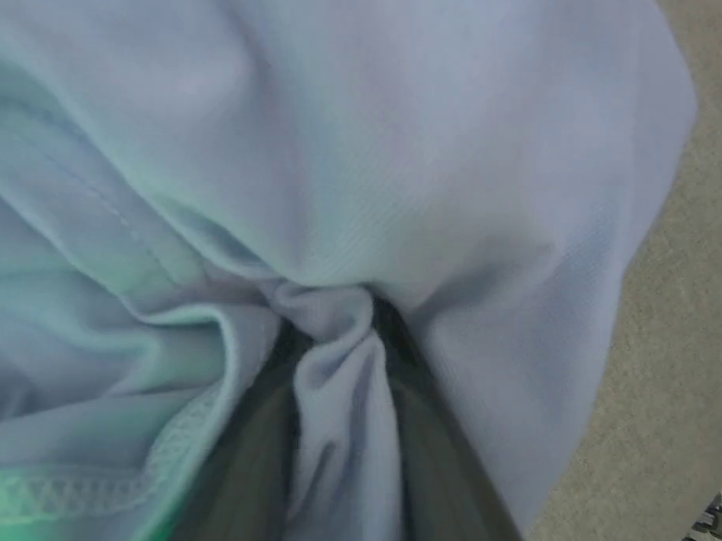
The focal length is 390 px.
Tell me the distance between the camera and the point at [713, 485].
Estimated at 0.160 m.
the point at [661, 383] further than 0.082 m from cam
Return a boolean.
true
For the log: distance between the point at [605, 526] and the point at [648, 509]?
0.023 m or so.
What's the camera depth reading for the point at [702, 423]?
Maybe 0.156 m.
what is distance of the point at [671, 371] to the camera
Roughly 0.150 m from the viewpoint.
